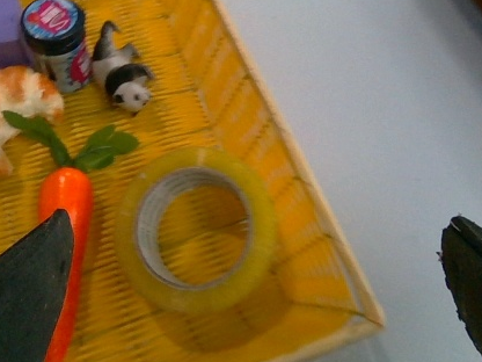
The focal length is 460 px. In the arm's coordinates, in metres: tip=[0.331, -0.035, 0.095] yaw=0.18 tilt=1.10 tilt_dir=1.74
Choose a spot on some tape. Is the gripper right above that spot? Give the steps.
Tape: at (261, 237)
Where the gripper would land: (207, 361)
Gap right in the image ≈ 0.032 m
Gap up in the image ≈ 0.067 m
Image right, in the arm's axes = (cos(yaw), sin(yaw)) = (cos(0.18), sin(0.18)) = (0.984, 0.179)
Image up, in the arm's axes = (-sin(yaw), cos(yaw)) = (-0.179, 0.984)
Move = gap right × image right + gap up × image up = 0.032 × (0.984, 0.179) + 0.067 × (-0.179, 0.984) = (0.019, 0.072) m
Goal = tip + move = (0.331, -0.035) + (0.019, 0.072) = (0.350, 0.037) m
Distance to move = √(0.019² + 0.072²) = 0.074 m
Lined up (within 0.02 m)? 0.074 ≥ 0.02, so no
